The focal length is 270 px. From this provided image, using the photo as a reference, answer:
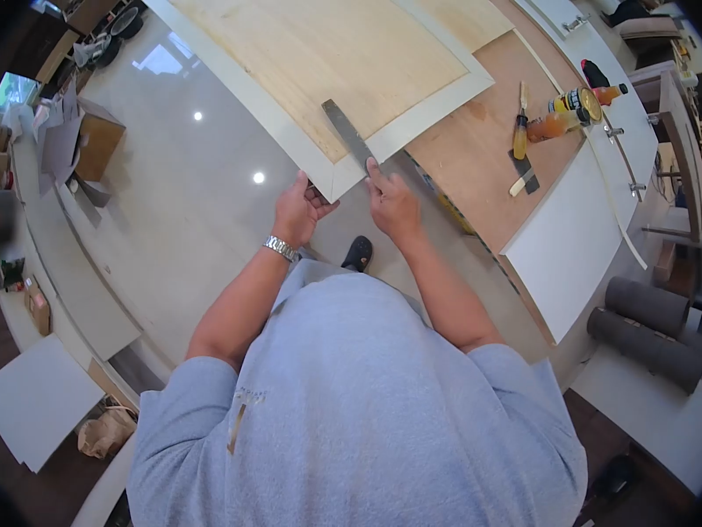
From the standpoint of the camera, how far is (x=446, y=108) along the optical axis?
0.449 metres

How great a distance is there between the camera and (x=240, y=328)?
33.7 cm

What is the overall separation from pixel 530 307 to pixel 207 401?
0.691m

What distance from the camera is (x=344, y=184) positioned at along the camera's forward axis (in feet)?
1.520

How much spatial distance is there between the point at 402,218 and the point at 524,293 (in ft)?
1.268

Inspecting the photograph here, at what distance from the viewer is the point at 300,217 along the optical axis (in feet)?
1.384

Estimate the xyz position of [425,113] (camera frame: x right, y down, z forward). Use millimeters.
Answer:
(142, -290, 449)

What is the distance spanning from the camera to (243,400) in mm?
194

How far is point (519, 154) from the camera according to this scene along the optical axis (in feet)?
1.630

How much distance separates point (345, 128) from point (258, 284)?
0.302 meters

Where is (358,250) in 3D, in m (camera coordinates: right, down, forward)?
(0.037, -0.058, 1.254)

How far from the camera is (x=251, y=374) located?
0.227 m

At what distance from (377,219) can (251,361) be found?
0.981 feet

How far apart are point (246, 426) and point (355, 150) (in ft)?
1.432

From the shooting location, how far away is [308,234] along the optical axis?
45.7 centimetres

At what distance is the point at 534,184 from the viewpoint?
1.707 ft

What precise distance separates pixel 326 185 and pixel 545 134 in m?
0.499

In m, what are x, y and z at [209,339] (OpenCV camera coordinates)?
(-0.183, 0.097, 0.305)
